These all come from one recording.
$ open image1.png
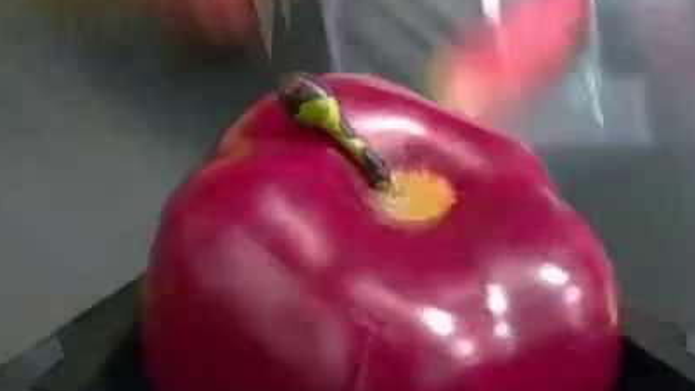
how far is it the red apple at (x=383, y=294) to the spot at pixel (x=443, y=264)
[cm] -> 1 centimetre.
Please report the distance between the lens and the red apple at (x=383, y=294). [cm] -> 6 centimetres.
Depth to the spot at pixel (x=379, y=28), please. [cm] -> 32 centimetres.
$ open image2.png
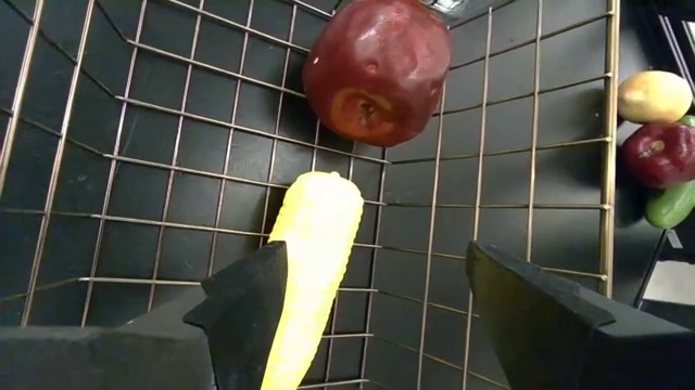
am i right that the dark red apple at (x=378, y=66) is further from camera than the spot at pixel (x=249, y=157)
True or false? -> False.
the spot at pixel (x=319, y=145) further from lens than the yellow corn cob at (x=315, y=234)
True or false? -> True.
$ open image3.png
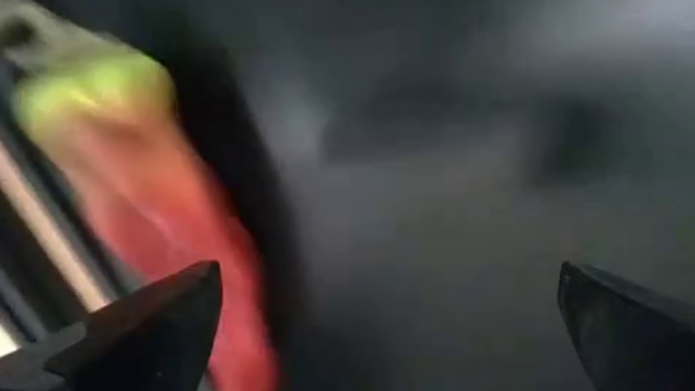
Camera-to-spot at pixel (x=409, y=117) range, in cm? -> 13 centimetres.
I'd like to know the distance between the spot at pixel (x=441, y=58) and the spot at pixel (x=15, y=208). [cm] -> 15 centimetres.
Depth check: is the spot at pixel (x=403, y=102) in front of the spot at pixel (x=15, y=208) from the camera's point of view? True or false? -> True.
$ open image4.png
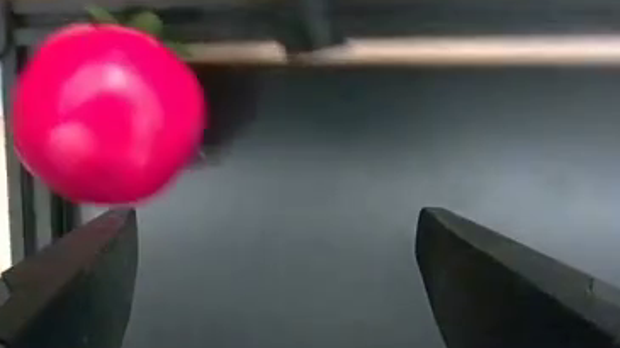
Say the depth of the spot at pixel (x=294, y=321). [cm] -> 24 centimetres.
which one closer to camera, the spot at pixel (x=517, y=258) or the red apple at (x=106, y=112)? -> The spot at pixel (x=517, y=258).
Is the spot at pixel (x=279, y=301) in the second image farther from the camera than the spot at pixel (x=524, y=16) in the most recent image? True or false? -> False.
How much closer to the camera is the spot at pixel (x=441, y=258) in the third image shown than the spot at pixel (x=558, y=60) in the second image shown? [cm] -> 19 centimetres.
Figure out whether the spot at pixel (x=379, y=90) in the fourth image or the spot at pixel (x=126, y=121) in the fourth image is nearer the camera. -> The spot at pixel (x=126, y=121) in the fourth image.
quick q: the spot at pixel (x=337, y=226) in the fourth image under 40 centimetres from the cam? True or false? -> True.
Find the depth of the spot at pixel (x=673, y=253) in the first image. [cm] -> 31 centimetres.
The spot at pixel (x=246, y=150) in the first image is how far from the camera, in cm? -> 7 centimetres.
